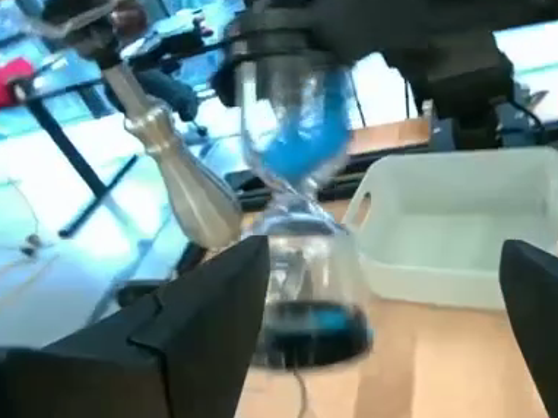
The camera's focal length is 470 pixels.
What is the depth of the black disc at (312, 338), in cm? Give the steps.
Physical span ≈ 1.9 cm
Opposite edges: (312, 301), (312, 367)
Apparent span = 367 − 301 = 66 px
Depth = focal length × physical span / apparent span = 470 × 1.9 / 66 = 13.5 cm
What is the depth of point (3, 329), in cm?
207.7
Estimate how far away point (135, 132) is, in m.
0.384
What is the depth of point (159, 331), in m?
0.063
